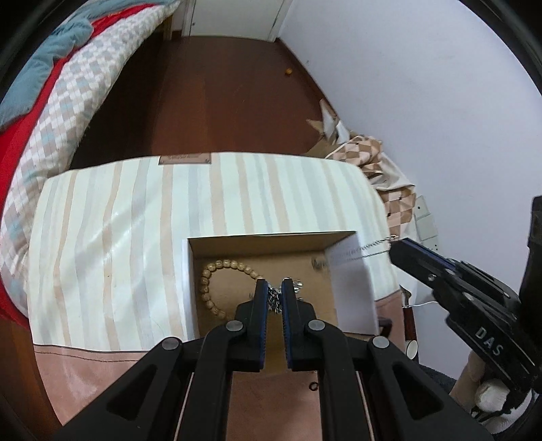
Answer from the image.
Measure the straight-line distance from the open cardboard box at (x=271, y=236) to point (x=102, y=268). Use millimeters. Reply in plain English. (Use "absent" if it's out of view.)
~194 mm
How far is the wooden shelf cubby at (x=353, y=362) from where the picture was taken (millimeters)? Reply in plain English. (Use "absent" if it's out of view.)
absent
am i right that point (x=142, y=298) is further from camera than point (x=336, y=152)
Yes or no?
no
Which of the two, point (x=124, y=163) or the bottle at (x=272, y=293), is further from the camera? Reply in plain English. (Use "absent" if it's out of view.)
absent
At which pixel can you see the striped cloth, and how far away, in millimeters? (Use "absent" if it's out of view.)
(x=136, y=221), 204 mm
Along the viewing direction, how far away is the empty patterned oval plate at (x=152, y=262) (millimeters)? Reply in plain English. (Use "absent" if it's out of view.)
absent
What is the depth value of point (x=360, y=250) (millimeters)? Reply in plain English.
Point (x=360, y=250) sits about 206 mm away.
